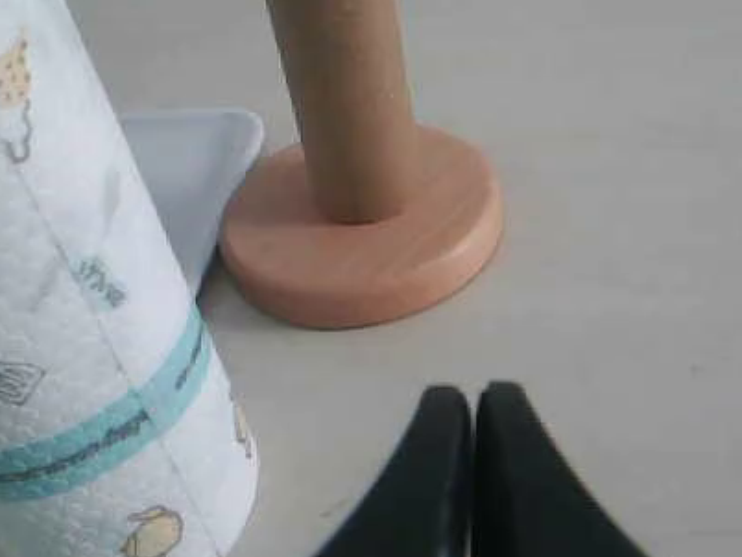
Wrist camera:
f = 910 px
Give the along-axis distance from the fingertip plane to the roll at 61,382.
10.9 centimeters in the pointing direction.
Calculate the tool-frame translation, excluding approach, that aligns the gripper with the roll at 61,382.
Shift 10.7 centimeters to the left and 5.5 centimeters down.
